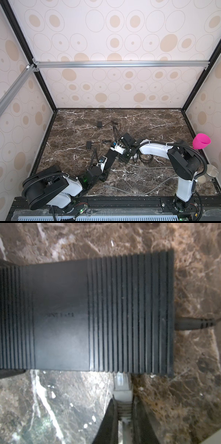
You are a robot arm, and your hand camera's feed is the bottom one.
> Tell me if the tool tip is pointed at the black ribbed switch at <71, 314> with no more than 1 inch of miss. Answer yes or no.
No.
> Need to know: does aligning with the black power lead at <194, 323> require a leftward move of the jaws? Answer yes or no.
No.
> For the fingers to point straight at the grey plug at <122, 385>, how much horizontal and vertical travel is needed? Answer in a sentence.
The move is 0.1 inches left and 0.7 inches up.
